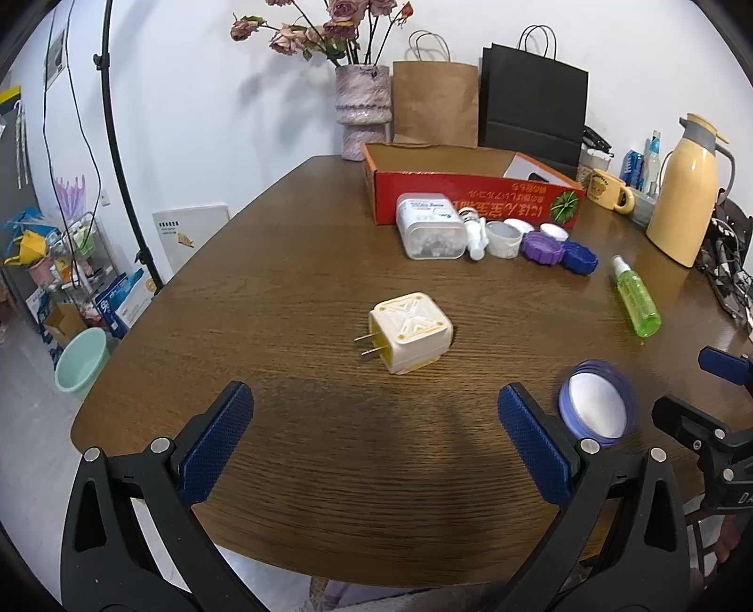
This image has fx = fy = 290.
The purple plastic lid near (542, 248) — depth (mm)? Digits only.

281

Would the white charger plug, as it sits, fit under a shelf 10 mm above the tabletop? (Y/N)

N

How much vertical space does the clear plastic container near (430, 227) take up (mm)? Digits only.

44

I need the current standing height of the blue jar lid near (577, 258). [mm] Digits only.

21

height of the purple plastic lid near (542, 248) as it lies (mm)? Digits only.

21

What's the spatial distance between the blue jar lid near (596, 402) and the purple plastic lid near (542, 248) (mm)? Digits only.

184

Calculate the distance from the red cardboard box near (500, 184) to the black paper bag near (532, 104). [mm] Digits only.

377

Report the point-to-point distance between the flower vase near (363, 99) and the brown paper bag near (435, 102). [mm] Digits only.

168

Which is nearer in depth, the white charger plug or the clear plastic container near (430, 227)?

white charger plug

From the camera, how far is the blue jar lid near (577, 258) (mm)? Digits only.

268

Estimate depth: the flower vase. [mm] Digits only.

513

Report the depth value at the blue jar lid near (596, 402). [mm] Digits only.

154

